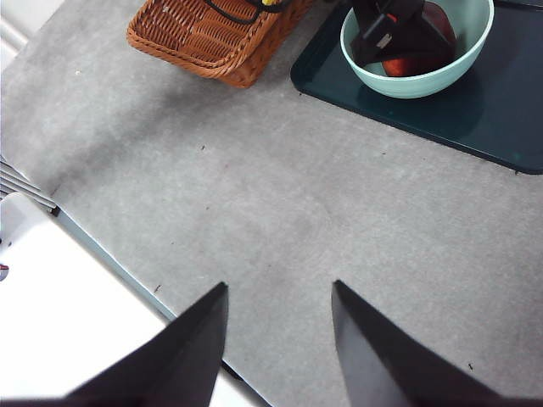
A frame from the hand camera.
Which way should the end effector shift to line up with the bowl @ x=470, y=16, left or right?
A. right B. left
A
Distance of the dark teal tray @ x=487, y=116 from the gripper fingertips?
A. 19 centimetres B. 42 centimetres C. 28 centimetres D. 62 centimetres
C
Tell me whether the jaws would still fall short of the bowl once pushed 18 centimetres along their axis.
A. No B. Yes
B
